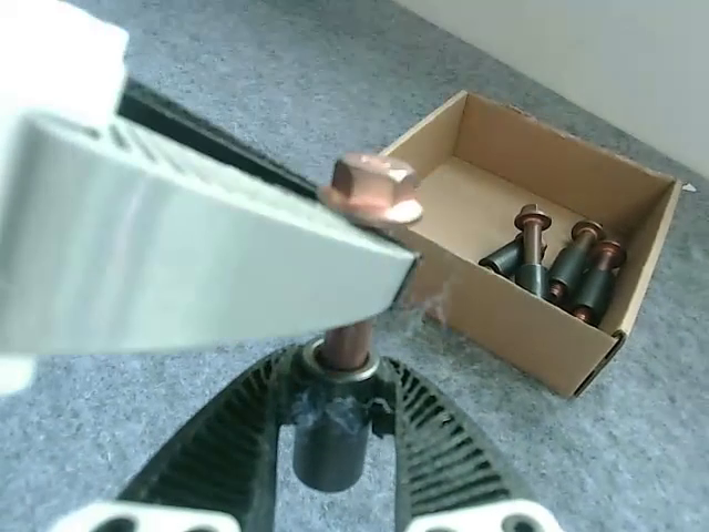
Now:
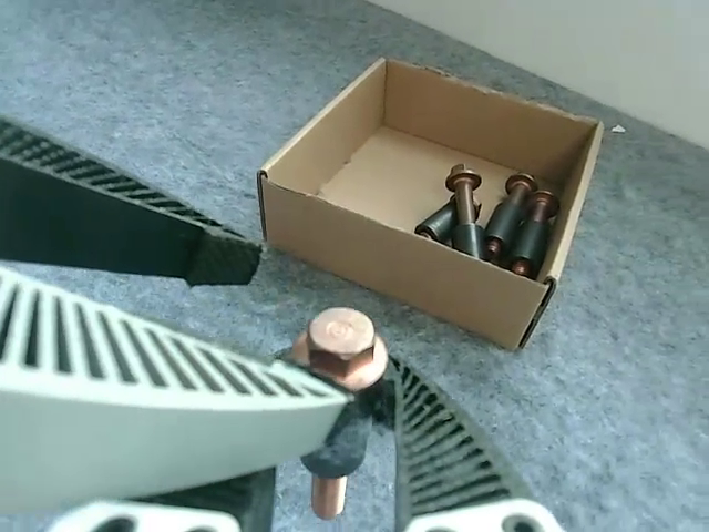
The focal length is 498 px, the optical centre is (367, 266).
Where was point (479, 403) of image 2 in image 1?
[529, 446]
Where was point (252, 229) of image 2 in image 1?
hidden
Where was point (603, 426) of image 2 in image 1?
[653, 489]
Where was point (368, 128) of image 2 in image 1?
[439, 156]
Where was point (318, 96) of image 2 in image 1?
[392, 119]
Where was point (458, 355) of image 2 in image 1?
[510, 393]
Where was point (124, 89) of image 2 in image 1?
[210, 90]
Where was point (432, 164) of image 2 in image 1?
[500, 200]
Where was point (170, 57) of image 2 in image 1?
[255, 64]
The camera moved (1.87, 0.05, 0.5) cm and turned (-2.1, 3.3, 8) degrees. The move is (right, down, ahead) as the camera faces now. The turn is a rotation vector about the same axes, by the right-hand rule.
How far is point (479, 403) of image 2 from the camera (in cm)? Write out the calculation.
Same point in image 1: (529, 446)
Lens distortion: small
Without the rotation = (529, 446) rotated by (2.1, -3.3, -8) degrees = (518, 401)
Disparity in x = 518 - 479 = 39 px
Pixels from centre = 518 - 367 = 151 px
Depth = (focal length × move right - pixels from centre × move ahead) / disparity = (498 × 1.87 - 151 × 0.5) / 39 = (931.26 - 75.5) / 39 = 855.76 / 39 = 21.9 cm
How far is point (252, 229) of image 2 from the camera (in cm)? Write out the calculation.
Same point in image 1: hidden, so can't triangulate
Depth ≈ 29.6 cm
